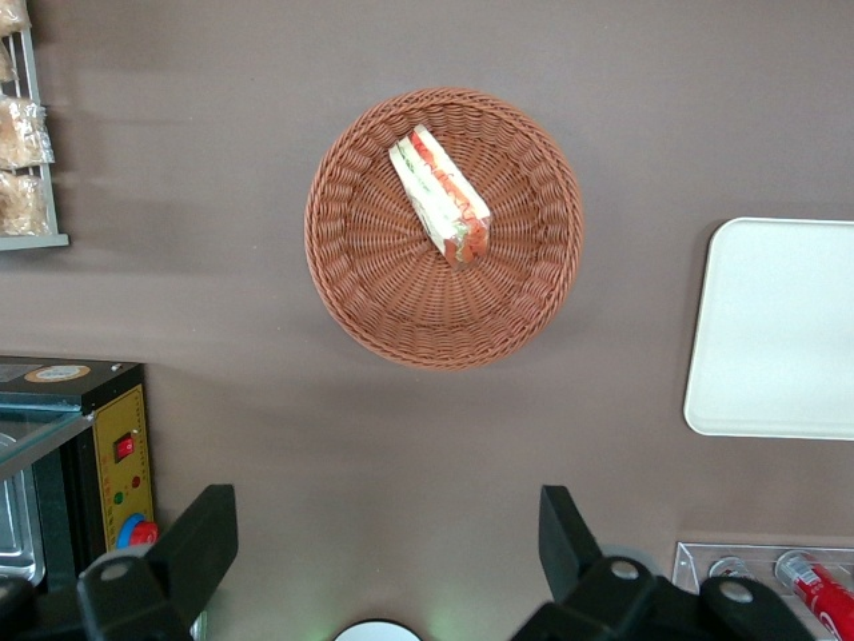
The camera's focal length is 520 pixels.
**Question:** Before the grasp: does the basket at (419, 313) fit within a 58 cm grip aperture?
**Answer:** Yes

